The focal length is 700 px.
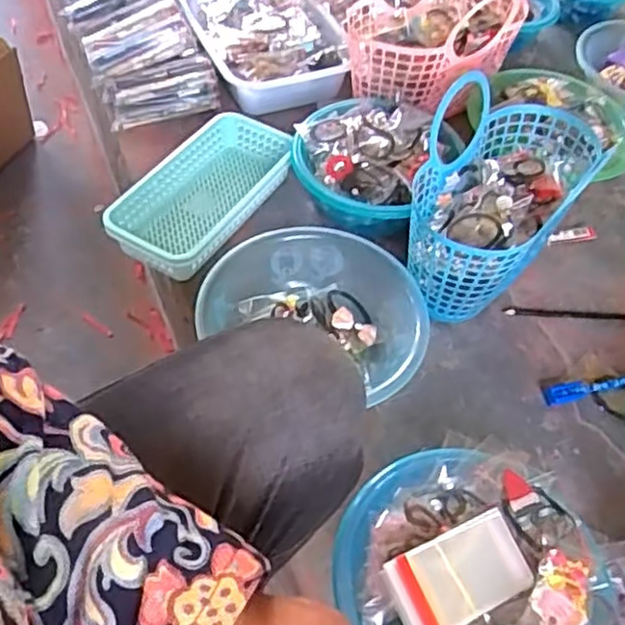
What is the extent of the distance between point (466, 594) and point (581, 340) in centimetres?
39.1

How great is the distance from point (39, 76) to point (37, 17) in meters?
0.22

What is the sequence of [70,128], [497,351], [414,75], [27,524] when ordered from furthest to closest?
[70,128], [414,75], [497,351], [27,524]

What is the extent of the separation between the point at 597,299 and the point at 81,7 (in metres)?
0.88

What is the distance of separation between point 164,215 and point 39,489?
621 millimetres

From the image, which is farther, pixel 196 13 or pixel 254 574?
pixel 196 13

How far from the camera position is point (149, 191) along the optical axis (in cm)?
87.8

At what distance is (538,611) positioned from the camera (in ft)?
1.82

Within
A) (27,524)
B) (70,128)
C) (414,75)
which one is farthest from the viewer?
(70,128)

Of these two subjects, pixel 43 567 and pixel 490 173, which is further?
pixel 490 173

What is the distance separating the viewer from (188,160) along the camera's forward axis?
36.15 inches

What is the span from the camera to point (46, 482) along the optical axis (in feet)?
1.02

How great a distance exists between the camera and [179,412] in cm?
46.2

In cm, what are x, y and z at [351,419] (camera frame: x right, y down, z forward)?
(2.8, 7.7, 50.5)

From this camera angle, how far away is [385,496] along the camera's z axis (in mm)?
622

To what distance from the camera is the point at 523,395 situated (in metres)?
0.78

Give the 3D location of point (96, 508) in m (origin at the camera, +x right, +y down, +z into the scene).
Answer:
(-0.095, 0.087, 0.312)

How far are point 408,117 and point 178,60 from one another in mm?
357

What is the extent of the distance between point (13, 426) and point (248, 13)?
923 millimetres

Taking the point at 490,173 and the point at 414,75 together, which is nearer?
the point at 490,173

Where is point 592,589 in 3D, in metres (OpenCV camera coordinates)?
(0.231, 0.228, 0.579)

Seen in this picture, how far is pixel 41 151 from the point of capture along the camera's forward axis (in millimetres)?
1253

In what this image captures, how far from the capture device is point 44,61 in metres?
1.42
